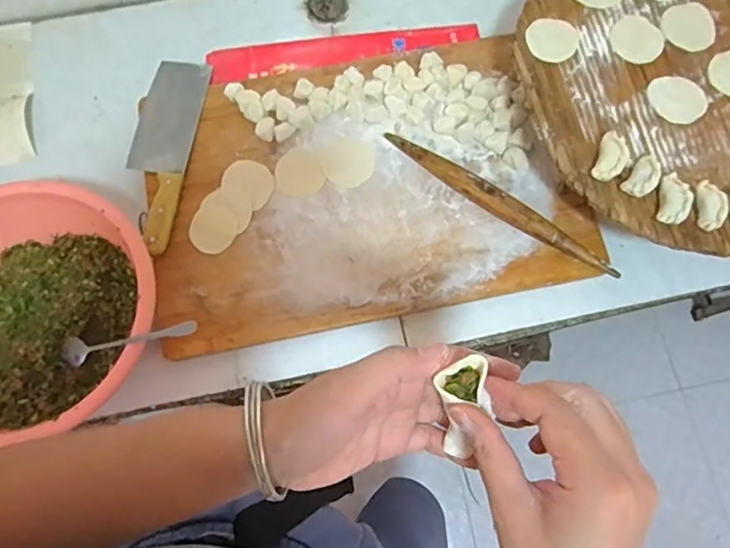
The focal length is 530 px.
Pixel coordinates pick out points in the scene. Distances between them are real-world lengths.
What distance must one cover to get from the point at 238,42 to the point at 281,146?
206mm

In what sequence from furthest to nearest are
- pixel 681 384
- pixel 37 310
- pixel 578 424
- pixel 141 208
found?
pixel 681 384
pixel 141 208
pixel 37 310
pixel 578 424

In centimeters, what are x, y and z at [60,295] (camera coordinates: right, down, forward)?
(-35.3, 2.5, 60.8)

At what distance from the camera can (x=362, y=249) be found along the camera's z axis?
669mm

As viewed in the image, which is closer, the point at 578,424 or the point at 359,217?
the point at 578,424

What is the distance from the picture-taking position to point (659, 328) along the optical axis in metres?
1.399

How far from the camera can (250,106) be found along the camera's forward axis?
0.703 meters

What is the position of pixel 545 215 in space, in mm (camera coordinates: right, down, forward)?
(235, -76, 686)

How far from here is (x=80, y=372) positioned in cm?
60.2

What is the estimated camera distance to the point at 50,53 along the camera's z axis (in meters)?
0.764

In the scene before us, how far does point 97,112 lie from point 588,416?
75.2 centimetres

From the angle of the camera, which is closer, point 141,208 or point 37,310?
point 37,310

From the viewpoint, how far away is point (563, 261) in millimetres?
668

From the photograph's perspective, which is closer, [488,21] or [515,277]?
[515,277]

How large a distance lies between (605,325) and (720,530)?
53.3 cm

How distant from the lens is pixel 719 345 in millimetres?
1382

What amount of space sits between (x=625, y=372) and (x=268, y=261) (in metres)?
1.099

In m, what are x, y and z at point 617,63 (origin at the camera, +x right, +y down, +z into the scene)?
(0.305, -0.254, 0.634)

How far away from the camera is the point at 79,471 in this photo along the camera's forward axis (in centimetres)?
28.2

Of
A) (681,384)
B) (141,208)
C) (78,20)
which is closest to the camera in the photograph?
(141,208)

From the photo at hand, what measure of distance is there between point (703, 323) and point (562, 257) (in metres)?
0.976

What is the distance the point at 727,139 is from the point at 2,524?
2.459ft

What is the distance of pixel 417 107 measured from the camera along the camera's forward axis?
0.711 metres
